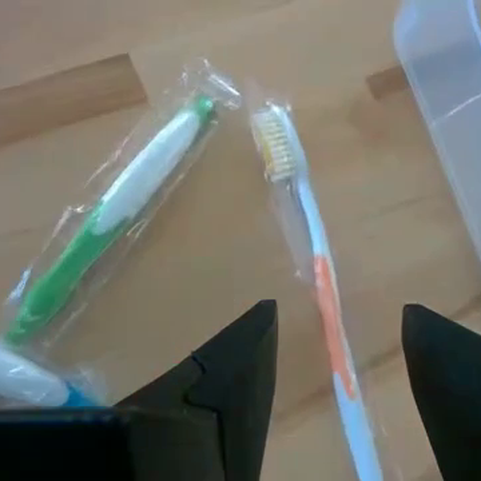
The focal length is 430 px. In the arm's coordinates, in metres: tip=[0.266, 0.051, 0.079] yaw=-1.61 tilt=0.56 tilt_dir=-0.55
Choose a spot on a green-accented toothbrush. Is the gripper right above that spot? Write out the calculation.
Green-accented toothbrush: pixel (132, 189)
Going straight down, the gripper lands at: (273, 313)
Error right in the image ≈ -0.057 m
Error up in the image ≈ 0.048 m
Image right, in the arm's axes = (cos(yaw), sin(yaw)) = (cos(-1.61), sin(-1.61)) = (-0.039, -0.999)
Image up, in the arm's axes = (-sin(yaw), cos(yaw)) = (0.999, -0.039)
Move = error right × image right + error up × image up = -0.057 × (-0.039, -0.999) + 0.048 × (0.999, -0.039) = (0.050, 0.055) m
Goal = tip + move = (0.266, 0.051) + (0.050, 0.055) = (0.316, 0.106) m
Distance to move = √(0.050² + 0.055²) = 0.074 m
Lined up (within 0.02 m)? 0.074 ≥ 0.02, so no
